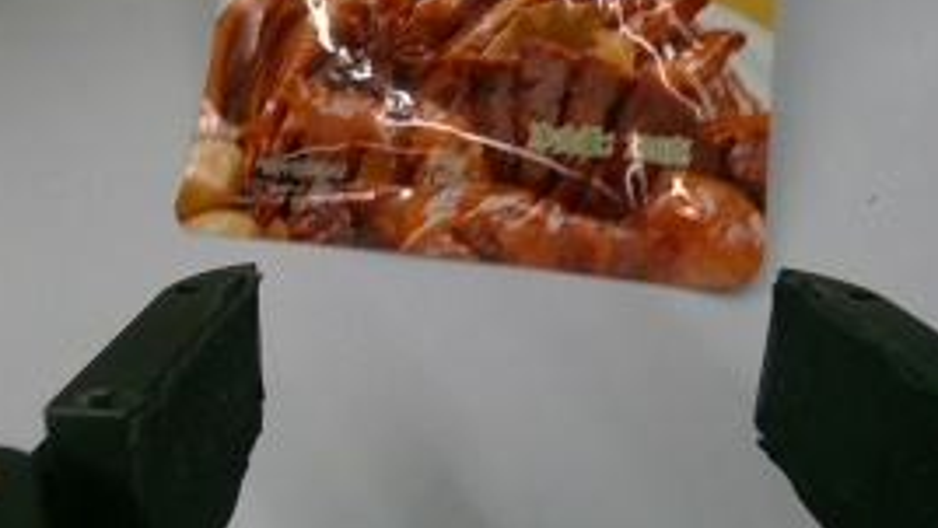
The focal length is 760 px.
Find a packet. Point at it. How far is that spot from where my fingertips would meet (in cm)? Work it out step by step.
Where the fingertips would meet: pixel (496, 299), depth: about 11.2 cm
Packet: pixel (491, 71), depth: about 21.8 cm
Forward = object depth - fingertip depth = 21.8 - 11.2 = 10.6 cm
Right of the fingertips: about 0.7 cm
Down from the fingertips: about -5.9 cm
Distance = sqrt(forward^2 + right^2 + down^2) = sqrt(10.6^2 + 0.7^2 + (-5.9)^2) = 12.2 cm
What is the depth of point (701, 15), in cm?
21.5
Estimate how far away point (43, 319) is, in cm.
20.5
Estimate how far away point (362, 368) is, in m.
0.190
